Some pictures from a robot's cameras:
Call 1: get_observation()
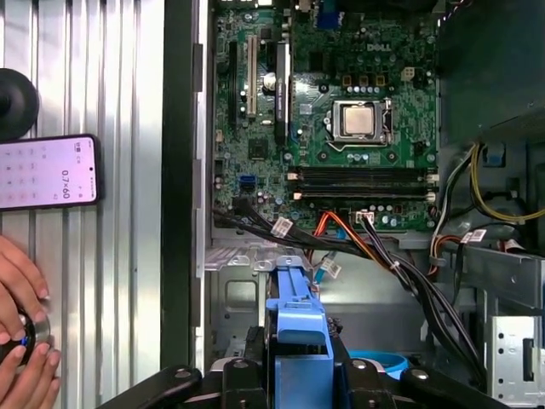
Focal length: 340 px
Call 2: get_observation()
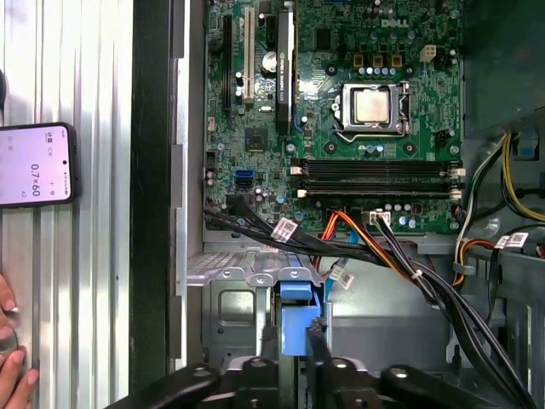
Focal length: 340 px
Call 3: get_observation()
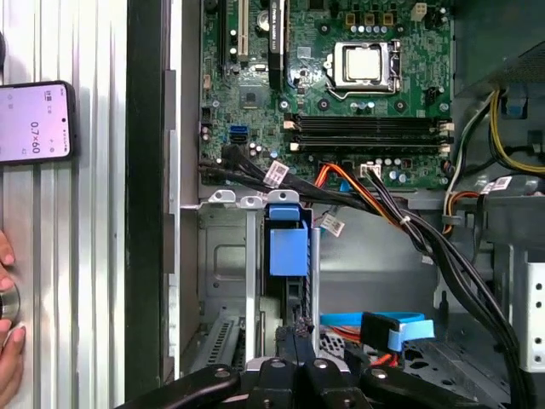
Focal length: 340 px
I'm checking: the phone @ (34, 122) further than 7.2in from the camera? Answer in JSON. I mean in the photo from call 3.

{"estimate": true}

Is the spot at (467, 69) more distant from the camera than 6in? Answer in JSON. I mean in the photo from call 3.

{"estimate": true}

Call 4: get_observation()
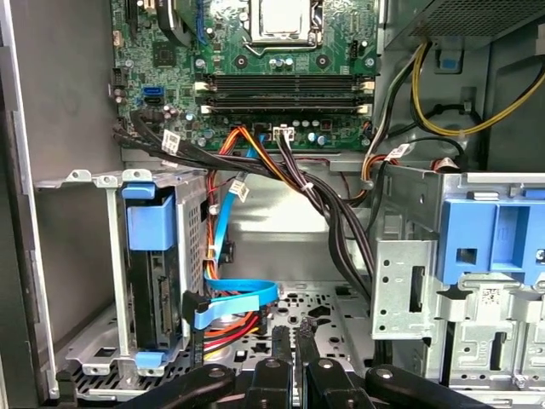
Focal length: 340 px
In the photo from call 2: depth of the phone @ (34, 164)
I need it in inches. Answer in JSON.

{"estimate_in": 12.8}

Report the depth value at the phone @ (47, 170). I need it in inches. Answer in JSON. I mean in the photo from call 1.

{"estimate_in": 14.8}

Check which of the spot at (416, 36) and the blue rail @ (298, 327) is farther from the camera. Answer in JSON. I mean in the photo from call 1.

{"estimate": "spot at (416, 36)"}

